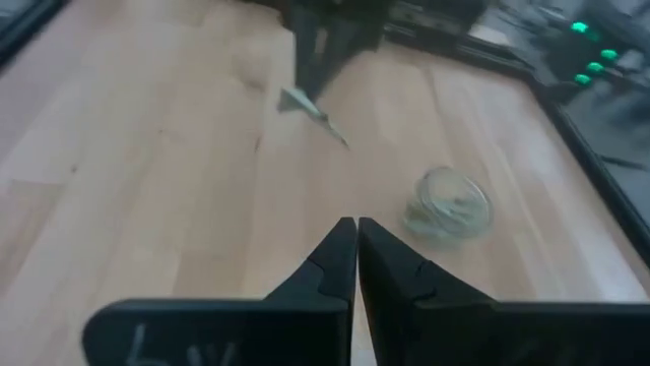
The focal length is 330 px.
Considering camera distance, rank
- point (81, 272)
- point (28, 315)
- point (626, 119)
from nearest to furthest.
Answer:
point (28, 315)
point (81, 272)
point (626, 119)

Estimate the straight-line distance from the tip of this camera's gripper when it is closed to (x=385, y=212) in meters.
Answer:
0.225

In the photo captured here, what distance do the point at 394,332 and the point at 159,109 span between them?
325 mm

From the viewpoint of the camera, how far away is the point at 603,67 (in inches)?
116.16

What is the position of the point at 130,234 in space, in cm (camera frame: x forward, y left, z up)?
(24.2, 14.3, -3.9)

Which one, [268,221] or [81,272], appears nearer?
[81,272]

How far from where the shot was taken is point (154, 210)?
0.848 feet

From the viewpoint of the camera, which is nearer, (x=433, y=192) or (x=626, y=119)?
(x=433, y=192)

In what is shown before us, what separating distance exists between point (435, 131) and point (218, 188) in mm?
293

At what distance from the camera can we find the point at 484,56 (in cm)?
59.8

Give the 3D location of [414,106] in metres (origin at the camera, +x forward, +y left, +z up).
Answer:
(0.460, -0.127, 0.107)

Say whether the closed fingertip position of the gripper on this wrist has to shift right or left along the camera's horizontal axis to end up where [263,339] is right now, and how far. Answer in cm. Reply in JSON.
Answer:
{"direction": "left", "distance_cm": 1.7}

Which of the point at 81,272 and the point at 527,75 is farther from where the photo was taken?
the point at 527,75

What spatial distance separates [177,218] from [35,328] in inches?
4.11

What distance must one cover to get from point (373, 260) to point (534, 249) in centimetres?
36.3

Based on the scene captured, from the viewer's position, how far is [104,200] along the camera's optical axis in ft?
0.824

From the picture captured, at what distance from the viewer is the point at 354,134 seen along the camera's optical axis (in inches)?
15.18

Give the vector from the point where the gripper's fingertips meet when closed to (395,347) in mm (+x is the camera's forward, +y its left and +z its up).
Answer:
(-42, -4, -15)

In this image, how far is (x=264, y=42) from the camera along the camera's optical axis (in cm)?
44.2

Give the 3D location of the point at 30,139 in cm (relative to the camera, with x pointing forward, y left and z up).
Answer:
(26.3, 23.7, 3.4)

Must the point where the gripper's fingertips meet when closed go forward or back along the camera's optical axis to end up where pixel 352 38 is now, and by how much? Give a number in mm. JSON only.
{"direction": "forward", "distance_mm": 92}

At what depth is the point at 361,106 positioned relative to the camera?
42.1 centimetres

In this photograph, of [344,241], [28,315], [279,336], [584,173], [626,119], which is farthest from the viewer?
[626,119]

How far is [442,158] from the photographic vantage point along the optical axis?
40.9cm

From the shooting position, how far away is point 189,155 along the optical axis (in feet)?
0.984

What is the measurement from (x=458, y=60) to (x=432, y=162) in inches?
11.54

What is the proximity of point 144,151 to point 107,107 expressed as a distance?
0.210 feet
